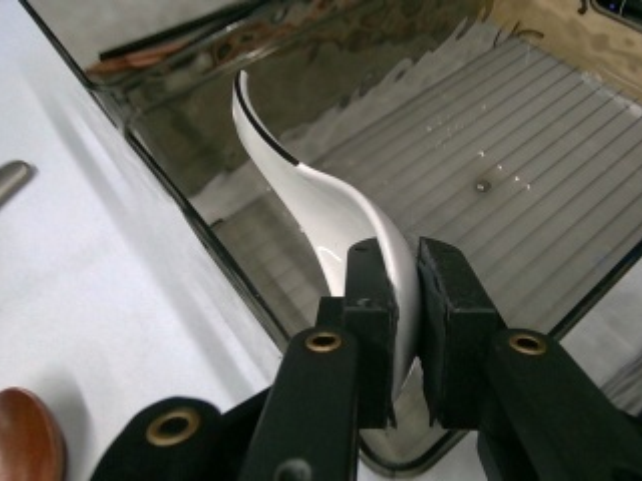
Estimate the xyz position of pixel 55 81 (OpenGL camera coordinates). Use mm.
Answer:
(-184, 111, -318)

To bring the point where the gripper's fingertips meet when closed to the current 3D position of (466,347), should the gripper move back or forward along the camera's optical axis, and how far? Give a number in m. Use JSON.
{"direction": "back", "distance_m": 0.040}

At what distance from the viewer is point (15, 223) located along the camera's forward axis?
0.25m

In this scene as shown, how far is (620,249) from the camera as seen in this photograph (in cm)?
19.2

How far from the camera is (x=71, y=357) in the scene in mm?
205

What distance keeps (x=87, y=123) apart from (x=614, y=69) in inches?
12.89

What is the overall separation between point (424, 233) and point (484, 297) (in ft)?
0.46

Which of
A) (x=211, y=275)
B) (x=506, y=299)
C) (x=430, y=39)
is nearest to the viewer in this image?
(x=506, y=299)

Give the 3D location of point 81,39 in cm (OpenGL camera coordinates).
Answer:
(-15.8, 13.4, -30.1)

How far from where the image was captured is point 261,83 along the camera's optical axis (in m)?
0.19

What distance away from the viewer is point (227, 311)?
0.671 ft

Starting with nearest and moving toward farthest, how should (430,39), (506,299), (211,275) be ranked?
1. (506,299)
2. (211,275)
3. (430,39)

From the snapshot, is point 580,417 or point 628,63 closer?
point 580,417

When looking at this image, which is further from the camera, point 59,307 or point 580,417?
point 59,307

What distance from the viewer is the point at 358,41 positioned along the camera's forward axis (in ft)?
0.68

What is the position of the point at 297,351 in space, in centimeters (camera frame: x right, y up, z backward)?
(-0.3, -1.7, -6.7)

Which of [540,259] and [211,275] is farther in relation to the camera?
[211,275]

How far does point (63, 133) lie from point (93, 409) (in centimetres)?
18.3

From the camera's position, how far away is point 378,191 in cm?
22.9

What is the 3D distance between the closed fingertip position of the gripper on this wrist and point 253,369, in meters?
0.10

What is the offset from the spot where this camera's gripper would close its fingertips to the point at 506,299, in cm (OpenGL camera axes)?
(6.4, -2.0, -7.6)

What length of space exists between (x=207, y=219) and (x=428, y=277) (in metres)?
0.17

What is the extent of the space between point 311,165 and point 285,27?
2.83 inches

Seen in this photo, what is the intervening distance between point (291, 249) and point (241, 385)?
67mm

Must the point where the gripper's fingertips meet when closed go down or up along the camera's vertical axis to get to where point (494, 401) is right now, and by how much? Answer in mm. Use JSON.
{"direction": "down", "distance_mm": 19}

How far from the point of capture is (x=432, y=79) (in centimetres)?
26.1

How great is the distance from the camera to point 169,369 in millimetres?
194
